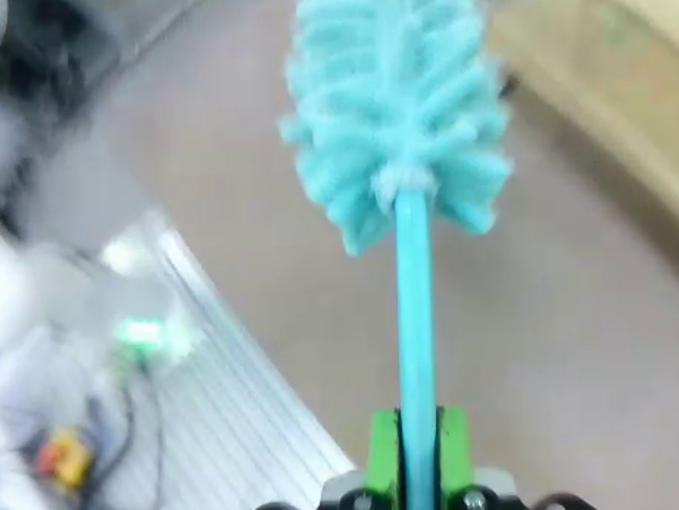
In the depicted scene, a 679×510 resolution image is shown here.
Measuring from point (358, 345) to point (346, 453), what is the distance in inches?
4.82

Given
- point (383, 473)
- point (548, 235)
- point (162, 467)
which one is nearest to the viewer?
point (383, 473)

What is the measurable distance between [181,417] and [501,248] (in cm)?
52.1

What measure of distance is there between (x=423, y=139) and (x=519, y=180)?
45.1 cm

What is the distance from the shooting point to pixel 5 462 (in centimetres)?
75.1

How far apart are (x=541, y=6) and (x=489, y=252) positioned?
12.14 inches

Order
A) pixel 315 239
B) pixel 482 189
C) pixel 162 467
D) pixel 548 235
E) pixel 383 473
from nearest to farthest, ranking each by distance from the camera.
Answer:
pixel 383 473
pixel 482 189
pixel 548 235
pixel 315 239
pixel 162 467

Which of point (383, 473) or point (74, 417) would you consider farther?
point (74, 417)

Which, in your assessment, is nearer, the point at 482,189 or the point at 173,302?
the point at 482,189

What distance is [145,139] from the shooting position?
78.0cm

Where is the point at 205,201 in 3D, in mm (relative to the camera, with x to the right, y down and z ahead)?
(-181, -73, 710)

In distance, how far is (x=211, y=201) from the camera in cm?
70.7

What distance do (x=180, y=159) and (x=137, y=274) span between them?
0.187 m

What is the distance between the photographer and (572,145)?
0.546 meters

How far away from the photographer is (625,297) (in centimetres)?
49.5

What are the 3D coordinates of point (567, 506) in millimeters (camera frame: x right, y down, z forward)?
(45, 49, 91)

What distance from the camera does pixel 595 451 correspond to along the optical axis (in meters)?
0.477

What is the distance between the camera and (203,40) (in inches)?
30.69

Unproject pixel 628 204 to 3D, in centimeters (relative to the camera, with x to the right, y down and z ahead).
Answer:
(30.4, -5.7, 51.1)

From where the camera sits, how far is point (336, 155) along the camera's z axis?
0.155 metres

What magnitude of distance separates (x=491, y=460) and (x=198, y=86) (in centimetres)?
64.3

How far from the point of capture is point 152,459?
761 millimetres

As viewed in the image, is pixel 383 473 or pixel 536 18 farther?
pixel 536 18
